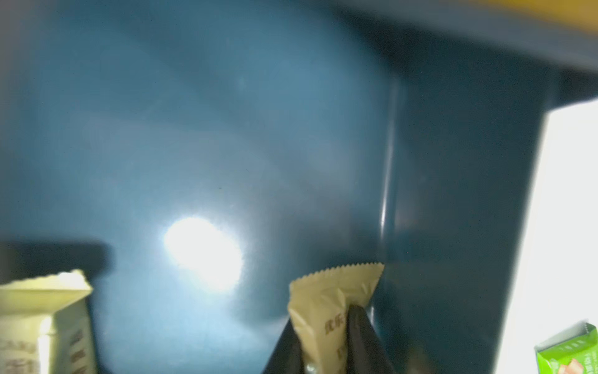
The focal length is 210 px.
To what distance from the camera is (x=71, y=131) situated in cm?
8.1

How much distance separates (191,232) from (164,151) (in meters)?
0.03

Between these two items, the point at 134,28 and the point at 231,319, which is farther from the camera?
the point at 231,319

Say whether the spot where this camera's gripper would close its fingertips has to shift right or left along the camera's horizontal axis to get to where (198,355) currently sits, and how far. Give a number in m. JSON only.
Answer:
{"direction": "left", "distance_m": 0.058}

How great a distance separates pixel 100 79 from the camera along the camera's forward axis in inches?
3.11

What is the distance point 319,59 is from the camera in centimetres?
8.7

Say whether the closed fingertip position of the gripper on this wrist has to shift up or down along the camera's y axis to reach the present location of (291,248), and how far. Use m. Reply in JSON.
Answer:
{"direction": "up", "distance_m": 0.024}

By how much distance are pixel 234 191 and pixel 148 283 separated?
0.191ft

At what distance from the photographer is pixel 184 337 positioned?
0.10 metres

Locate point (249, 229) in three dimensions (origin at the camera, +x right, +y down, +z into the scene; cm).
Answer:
(-2.5, 1.7, 9.9)

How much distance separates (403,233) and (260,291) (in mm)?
74

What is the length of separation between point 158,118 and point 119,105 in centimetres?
1.4

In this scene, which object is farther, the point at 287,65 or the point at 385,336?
the point at 385,336

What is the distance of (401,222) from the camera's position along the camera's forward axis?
0.10m

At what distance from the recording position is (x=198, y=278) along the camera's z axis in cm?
10.1

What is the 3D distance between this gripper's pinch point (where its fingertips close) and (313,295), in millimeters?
21

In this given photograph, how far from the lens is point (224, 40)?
0.08 meters

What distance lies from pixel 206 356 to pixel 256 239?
0.209ft

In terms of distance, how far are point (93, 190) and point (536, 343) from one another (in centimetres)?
38.2

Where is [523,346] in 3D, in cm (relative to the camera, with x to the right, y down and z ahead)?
(22.4, 14.7, 21.2)

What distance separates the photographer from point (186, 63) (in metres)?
0.08

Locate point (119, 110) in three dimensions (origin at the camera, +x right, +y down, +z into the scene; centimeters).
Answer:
(-7.2, -2.9, 8.2)

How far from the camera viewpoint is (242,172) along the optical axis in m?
0.09

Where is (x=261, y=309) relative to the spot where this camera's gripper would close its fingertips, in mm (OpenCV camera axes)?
(-26, 6, 13)
